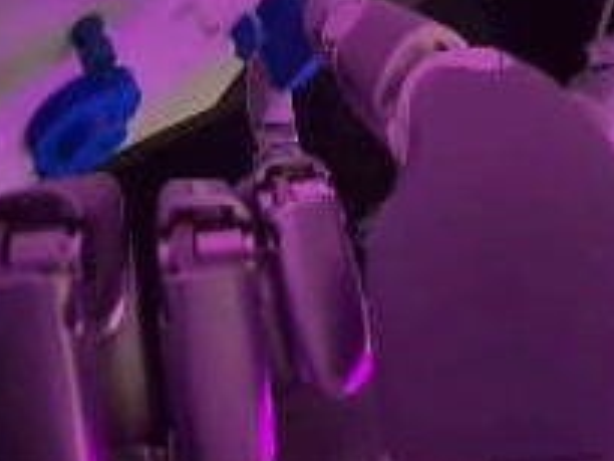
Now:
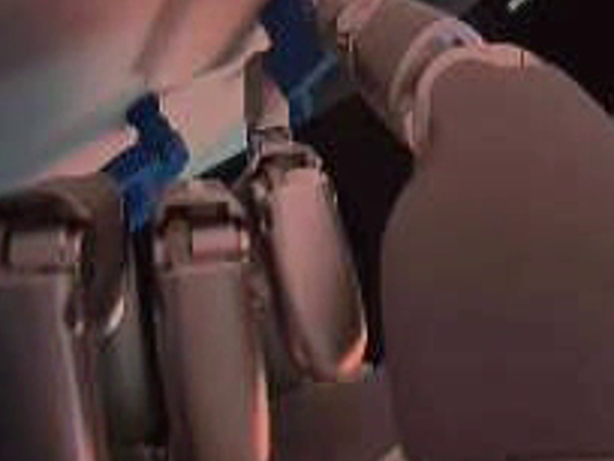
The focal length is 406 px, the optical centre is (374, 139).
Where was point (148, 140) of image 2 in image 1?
[91, 63]
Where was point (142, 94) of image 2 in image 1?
[86, 13]
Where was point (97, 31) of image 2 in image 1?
out of view
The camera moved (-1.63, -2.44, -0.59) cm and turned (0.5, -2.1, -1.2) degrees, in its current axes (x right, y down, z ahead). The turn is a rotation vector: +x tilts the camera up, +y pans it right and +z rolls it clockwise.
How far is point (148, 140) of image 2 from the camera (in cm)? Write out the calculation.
In image 1: (91, 63)
Lens distortion: too large to triangulate
Estimated depth ~ 14.2 cm
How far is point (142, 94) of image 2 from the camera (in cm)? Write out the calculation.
In image 1: (86, 13)
Lens distortion: too large to triangulate
Estimated depth ~ 13.9 cm
